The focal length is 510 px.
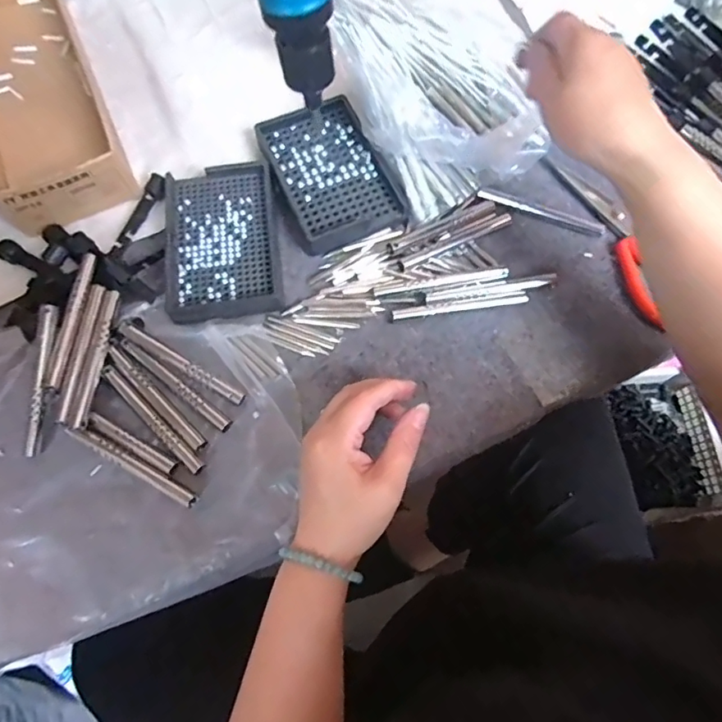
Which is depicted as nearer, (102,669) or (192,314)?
(192,314)

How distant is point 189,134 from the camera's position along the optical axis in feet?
1.587

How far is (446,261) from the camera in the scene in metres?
0.428

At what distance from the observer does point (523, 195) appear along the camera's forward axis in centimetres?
44.9

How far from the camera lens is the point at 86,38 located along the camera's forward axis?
0.527 m

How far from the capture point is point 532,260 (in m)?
0.430

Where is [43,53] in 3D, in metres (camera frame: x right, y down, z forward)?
(-0.321, -0.310, 0.511)

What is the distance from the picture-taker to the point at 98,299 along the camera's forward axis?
39.5 centimetres

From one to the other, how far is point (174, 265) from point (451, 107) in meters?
0.281

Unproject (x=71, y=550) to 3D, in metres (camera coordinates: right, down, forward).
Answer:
(-0.196, 0.128, 0.343)

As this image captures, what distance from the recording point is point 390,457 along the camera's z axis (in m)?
0.309

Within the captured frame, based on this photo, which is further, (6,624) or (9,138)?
(9,138)

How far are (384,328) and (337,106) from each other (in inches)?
8.62

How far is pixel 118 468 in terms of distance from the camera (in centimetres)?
37.0

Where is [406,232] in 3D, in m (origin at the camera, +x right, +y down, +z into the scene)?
(0.039, -0.109, 0.429)

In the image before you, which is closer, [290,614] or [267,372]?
[290,614]

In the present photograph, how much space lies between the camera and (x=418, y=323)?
1.349 ft

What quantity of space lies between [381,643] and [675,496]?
0.699 metres

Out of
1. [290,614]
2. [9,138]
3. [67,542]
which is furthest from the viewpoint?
[9,138]

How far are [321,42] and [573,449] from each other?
48.7cm

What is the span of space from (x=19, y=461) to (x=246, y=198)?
26.9 centimetres

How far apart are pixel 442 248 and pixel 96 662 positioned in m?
0.527

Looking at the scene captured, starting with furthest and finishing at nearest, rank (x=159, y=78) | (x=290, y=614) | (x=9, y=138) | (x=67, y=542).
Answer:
1. (x=159, y=78)
2. (x=9, y=138)
3. (x=67, y=542)
4. (x=290, y=614)
